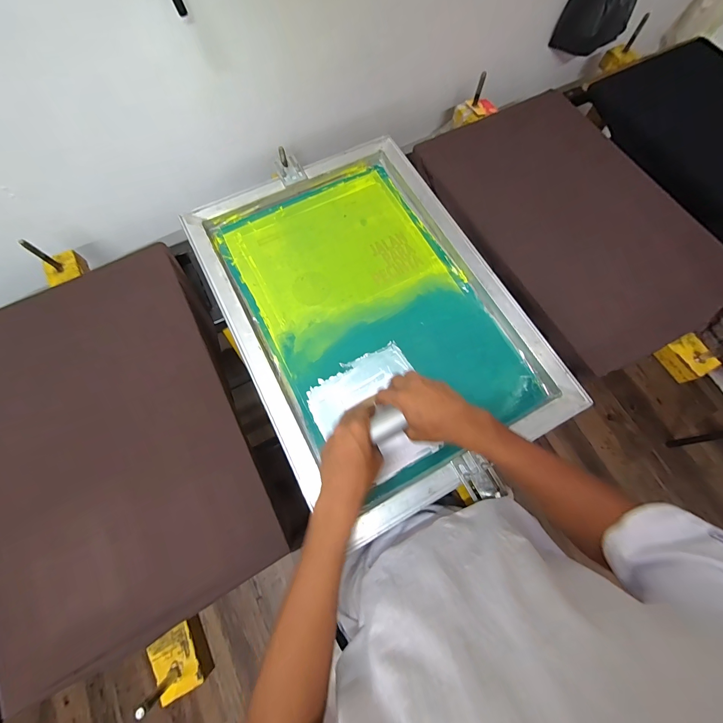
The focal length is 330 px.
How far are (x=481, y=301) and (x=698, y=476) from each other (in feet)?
5.041

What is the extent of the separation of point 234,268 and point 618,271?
2.553 feet

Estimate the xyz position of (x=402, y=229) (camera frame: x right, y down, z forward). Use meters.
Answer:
(0.083, -0.265, 0.654)

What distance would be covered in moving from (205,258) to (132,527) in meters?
0.459

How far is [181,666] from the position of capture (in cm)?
44.3

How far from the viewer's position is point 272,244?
63.8 cm

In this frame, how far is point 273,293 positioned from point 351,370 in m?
0.209

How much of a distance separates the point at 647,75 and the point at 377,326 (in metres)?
1.194

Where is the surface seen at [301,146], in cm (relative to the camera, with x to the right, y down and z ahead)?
(-15.7, -56.0, 84.6)

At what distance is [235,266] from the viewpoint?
0.625 m

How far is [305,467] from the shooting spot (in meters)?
0.486

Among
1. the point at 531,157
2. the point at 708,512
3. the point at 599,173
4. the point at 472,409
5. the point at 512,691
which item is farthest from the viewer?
the point at 708,512

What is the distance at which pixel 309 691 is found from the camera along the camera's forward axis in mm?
294

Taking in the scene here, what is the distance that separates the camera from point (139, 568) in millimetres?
469

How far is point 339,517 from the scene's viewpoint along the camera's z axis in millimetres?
345

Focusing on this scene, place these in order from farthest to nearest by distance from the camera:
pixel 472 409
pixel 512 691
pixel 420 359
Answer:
pixel 420 359 > pixel 472 409 > pixel 512 691

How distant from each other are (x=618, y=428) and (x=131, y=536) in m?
1.707

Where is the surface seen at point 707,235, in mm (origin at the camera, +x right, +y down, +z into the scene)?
(679, -248, 639)

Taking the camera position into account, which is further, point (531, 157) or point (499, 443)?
point (531, 157)

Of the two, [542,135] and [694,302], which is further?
[542,135]

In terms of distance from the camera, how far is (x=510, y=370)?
22.50 inches

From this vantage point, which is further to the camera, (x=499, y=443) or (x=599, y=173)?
(x=599, y=173)

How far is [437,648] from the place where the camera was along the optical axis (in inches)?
9.50
